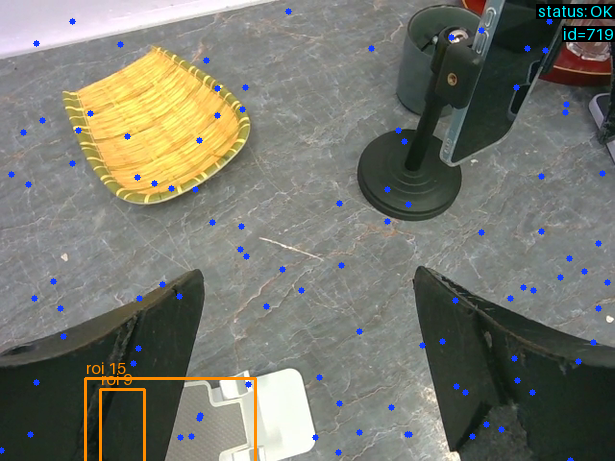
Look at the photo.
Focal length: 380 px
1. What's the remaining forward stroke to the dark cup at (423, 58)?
~0.301 meters
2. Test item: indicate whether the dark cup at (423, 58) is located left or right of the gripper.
right
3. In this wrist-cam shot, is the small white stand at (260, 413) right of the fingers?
no
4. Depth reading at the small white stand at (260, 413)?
~0.311 meters
